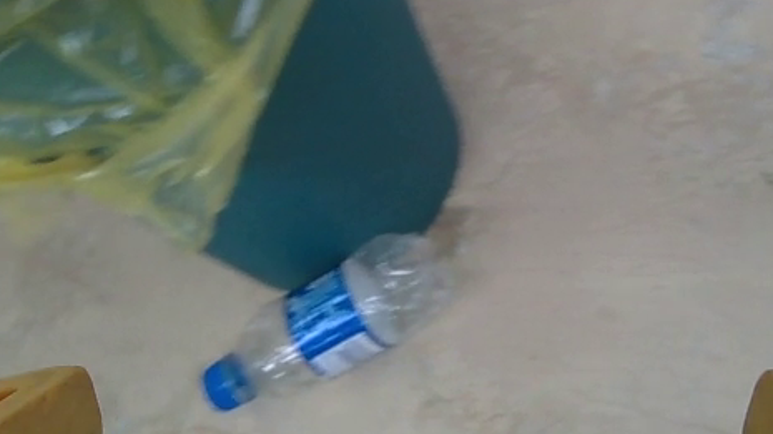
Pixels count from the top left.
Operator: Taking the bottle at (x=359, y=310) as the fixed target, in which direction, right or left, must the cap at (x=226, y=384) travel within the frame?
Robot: right
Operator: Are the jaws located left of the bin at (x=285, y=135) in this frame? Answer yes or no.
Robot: no
